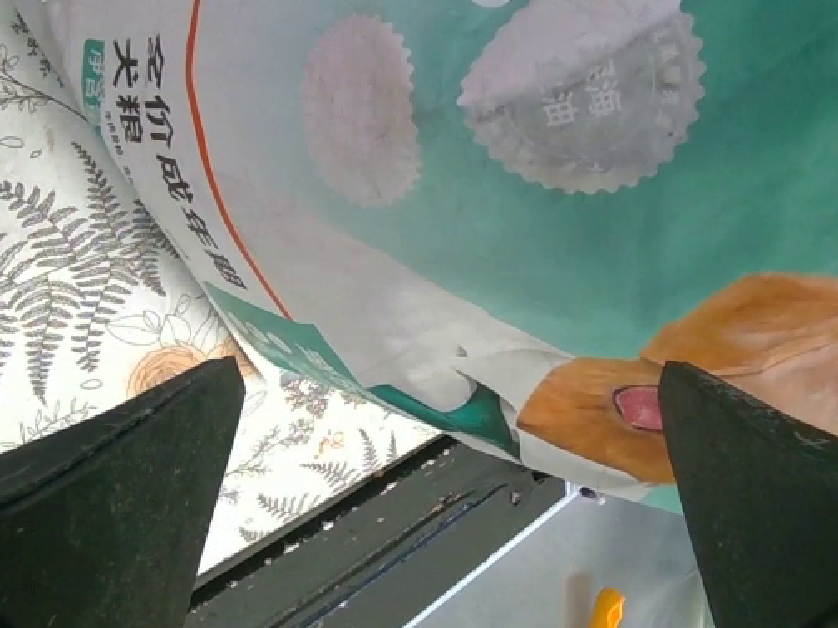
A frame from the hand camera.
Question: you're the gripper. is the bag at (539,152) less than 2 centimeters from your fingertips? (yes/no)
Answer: no

